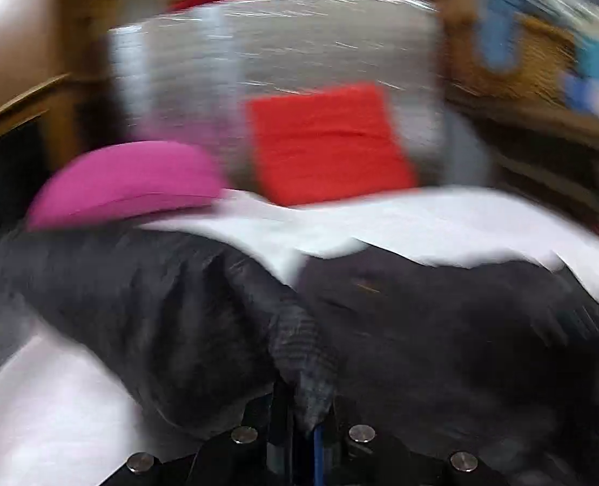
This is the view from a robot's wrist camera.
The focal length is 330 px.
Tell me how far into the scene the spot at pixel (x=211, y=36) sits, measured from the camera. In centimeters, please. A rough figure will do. Its depth is about 77 cm.
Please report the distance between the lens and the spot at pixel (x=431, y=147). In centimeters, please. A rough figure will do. Approximately 102 cm.
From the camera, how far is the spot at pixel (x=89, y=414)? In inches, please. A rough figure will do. I'd estimate 9 in.
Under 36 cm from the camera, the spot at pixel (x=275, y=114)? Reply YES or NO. NO.
